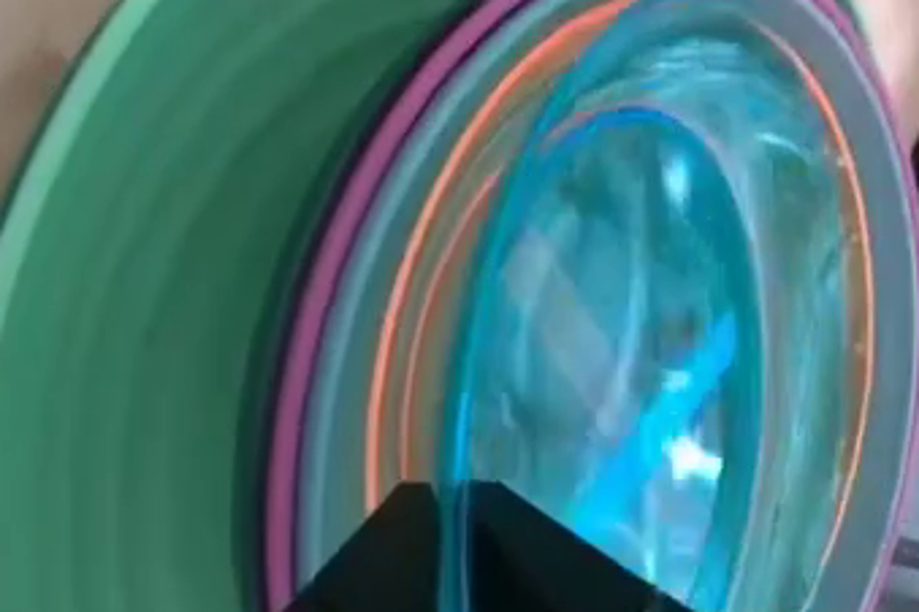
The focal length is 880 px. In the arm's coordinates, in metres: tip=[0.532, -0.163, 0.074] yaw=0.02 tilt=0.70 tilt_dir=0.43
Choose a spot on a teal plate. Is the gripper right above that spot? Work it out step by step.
Teal plate: at (657, 415)
Spot straight below the gripper: (345, 482)
Gap right in the image ≈ 0.072 m
Gap up in the image ≈ 0.004 m
Image right, in the arm's axes = (cos(yaw), sin(yaw)) = (cos(0.02), sin(0.02)) = (1.000, 0.020)
Image up, in the arm's axes = (-sin(yaw), cos(yaw)) = (-0.020, 1.000)
Move = gap right × image right + gap up × image up = 0.072 × (1.000, 0.020) + 0.004 × (-0.020, 1.000) = (0.072, 0.005) m
Target = tip + move = (0.532, -0.163) + (0.072, 0.005) = (0.604, -0.158) m
Distance to move = √(0.072² + 0.005²) = 0.072 m
Lined up (within 0.02 m)? 0.072 ≥ 0.02, so no
